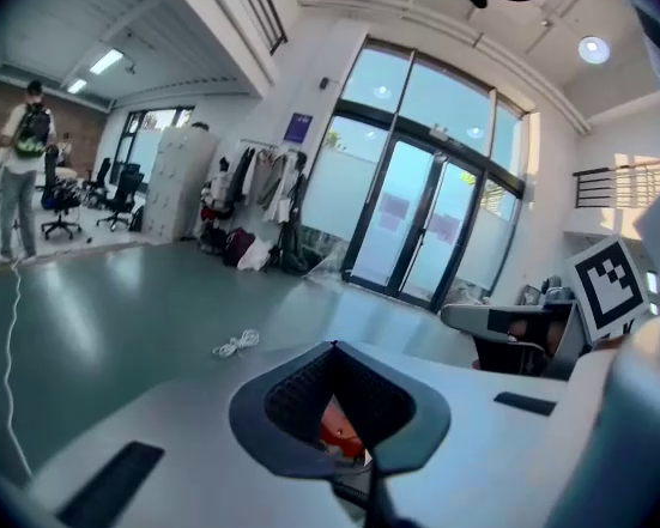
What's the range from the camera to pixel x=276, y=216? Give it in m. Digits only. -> 2.04
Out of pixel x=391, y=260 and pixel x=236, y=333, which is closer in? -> pixel x=236, y=333
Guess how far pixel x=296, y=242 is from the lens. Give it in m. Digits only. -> 2.28
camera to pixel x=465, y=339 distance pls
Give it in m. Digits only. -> 2.12
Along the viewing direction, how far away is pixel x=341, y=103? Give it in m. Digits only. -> 2.27
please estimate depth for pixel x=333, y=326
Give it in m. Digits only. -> 1.54
